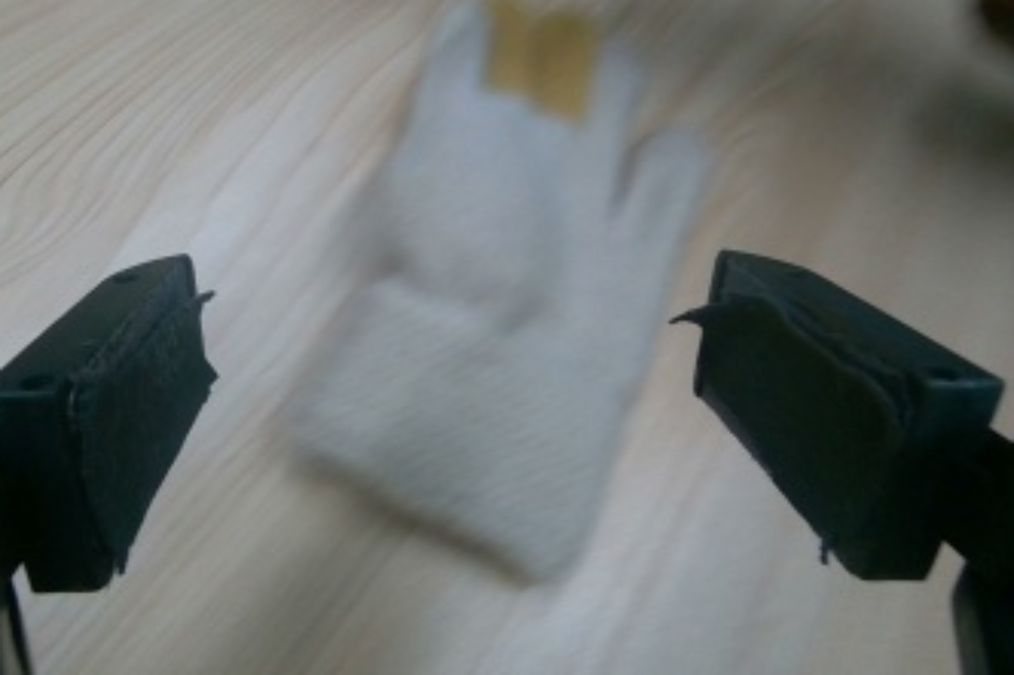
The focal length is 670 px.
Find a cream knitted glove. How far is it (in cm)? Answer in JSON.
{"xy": [465, 401], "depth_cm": 19.4}
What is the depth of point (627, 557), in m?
0.182
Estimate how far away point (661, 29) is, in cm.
32.8
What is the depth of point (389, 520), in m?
0.171
